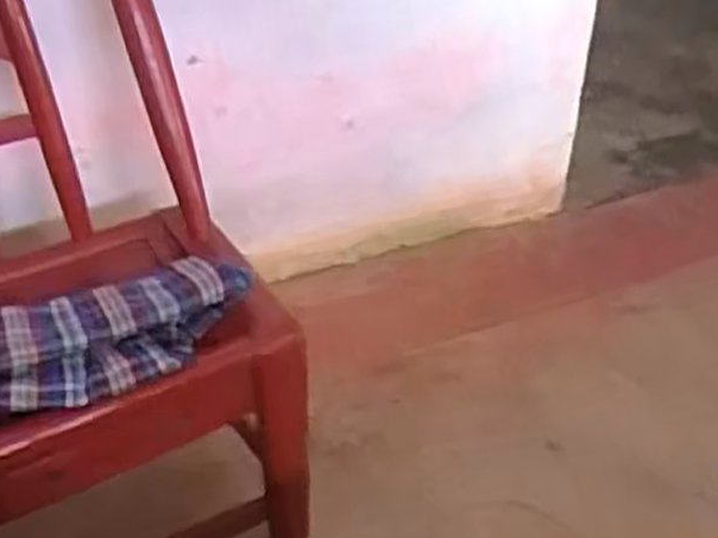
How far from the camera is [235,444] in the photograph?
1.048m

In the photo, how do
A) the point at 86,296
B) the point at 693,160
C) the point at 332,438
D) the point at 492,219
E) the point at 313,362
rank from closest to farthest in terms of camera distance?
1. the point at 86,296
2. the point at 332,438
3. the point at 313,362
4. the point at 492,219
5. the point at 693,160

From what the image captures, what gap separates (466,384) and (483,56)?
0.452 m

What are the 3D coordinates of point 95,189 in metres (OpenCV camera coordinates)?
(-0.312, -0.094, 1.101)

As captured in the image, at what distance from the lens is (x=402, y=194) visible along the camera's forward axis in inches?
52.73

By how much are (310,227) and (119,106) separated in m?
0.386

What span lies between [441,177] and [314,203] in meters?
0.198

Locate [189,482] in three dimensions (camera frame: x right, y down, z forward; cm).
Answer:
(-18.9, 23.8, 105.0)

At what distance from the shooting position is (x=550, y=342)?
4.062 feet

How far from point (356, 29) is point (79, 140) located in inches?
14.23

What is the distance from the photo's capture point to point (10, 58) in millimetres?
826

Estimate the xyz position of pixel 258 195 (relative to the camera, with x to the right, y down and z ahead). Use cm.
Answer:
(-13.1, -9.6, 123.0)

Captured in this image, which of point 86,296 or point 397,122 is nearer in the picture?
point 86,296

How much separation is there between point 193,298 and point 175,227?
13.2 centimetres

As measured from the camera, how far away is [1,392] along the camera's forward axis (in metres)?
0.728

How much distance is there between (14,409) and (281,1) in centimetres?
56.3

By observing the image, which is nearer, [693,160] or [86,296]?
[86,296]

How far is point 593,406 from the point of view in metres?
1.157

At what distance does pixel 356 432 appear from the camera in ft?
3.685

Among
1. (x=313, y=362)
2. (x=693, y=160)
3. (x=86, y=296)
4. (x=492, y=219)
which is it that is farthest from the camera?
(x=693, y=160)

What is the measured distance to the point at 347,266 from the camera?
1362 millimetres

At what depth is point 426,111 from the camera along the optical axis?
1.297 metres

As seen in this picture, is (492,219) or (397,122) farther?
(492,219)
